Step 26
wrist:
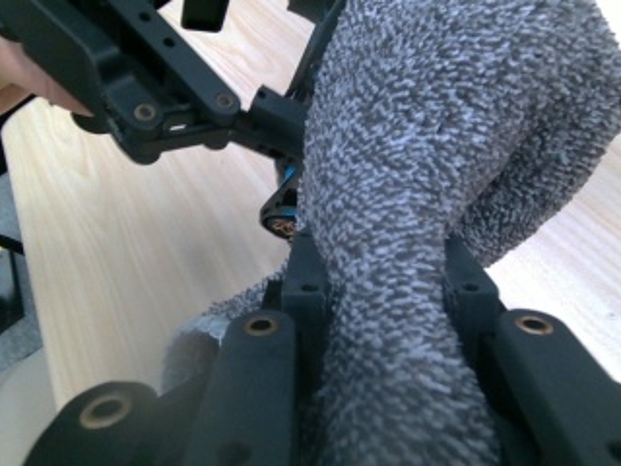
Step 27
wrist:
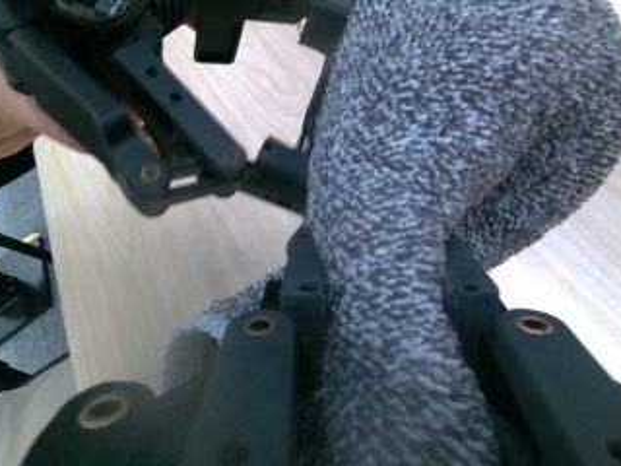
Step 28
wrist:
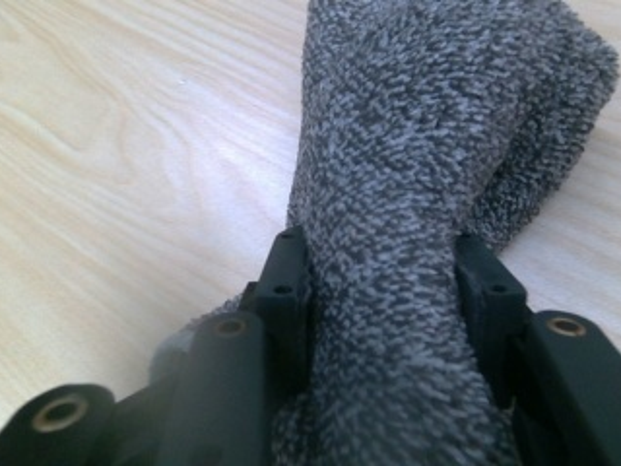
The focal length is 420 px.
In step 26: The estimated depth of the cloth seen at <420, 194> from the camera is 3.2 inches.
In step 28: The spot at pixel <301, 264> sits 3.4 inches from the camera.
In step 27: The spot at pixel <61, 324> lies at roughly 53.6 inches from the camera.
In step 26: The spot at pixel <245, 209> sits 11.7 inches from the camera.
